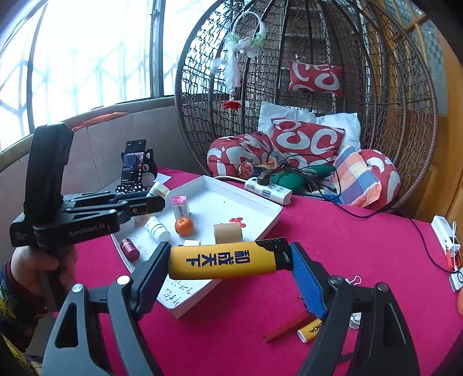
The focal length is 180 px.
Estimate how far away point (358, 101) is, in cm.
67.9
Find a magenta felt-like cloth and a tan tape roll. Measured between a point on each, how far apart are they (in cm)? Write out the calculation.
Magenta felt-like cloth: at (217, 337), depth ~ 18.3 cm
Tan tape roll: at (225, 232), depth ~ 30.1 cm
Offset across the image ~ 12.7 cm
Depth offset = 30.1 - 18.3 = 11.8 cm
Straight-line distance = sqrt(offset across the image**2 + depth offset**2) = sqrt(12.7**2 + 11.8**2) = 17.3 cm
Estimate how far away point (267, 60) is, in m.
0.76
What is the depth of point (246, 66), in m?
0.76
